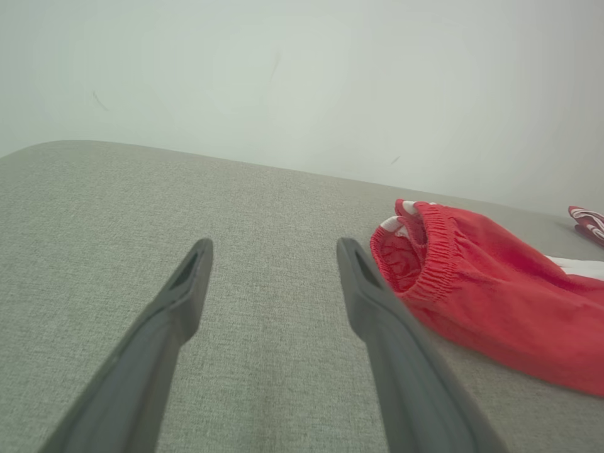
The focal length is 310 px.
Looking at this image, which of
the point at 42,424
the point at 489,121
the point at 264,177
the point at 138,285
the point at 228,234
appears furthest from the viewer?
the point at 489,121

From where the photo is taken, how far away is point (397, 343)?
68 millimetres

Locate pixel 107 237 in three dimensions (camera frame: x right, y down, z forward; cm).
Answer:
(-16.0, 0.9, 23.5)

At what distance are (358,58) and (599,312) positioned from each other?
1.610ft

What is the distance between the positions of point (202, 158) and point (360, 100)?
0.321 meters

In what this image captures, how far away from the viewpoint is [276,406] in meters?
0.164

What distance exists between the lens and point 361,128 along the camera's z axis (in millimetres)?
609

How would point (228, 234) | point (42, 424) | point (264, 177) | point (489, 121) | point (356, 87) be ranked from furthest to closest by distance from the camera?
point (489, 121)
point (356, 87)
point (264, 177)
point (228, 234)
point (42, 424)

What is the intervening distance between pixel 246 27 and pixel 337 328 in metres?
0.511

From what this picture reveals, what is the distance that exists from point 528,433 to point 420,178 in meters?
0.551

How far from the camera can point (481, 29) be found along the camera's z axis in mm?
544

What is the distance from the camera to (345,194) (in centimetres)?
40.3

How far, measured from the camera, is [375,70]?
56.0 centimetres

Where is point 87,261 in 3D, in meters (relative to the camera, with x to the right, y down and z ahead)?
(-0.161, 0.026, 0.211)

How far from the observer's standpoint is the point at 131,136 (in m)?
0.565

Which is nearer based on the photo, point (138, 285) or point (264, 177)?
point (138, 285)

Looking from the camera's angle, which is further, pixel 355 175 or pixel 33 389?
pixel 355 175

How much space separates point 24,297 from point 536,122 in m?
0.828

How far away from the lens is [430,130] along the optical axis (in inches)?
24.59

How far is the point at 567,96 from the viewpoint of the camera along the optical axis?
0.614 m

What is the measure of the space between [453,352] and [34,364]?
267 millimetres

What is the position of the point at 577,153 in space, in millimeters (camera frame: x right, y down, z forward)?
(579, -153, 677)

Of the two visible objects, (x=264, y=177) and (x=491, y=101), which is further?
(x=491, y=101)
